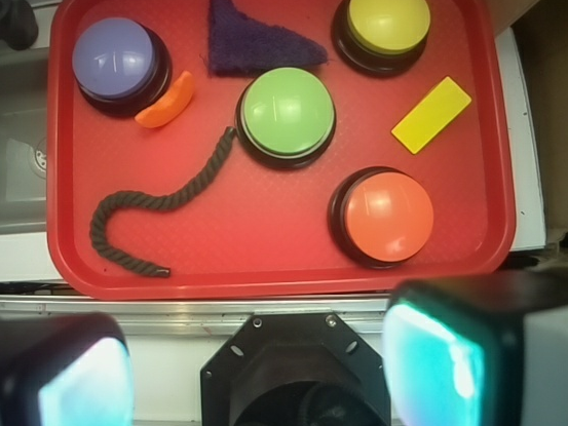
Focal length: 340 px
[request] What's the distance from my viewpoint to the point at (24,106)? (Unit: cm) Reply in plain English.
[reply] Its depth is about 29.0 cm.
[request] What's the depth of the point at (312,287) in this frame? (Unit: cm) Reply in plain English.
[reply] Around 28.8 cm.
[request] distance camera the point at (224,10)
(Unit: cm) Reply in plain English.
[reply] 29.6 cm, roughly.
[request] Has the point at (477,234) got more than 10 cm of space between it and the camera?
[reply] Yes
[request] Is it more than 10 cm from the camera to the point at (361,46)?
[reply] Yes
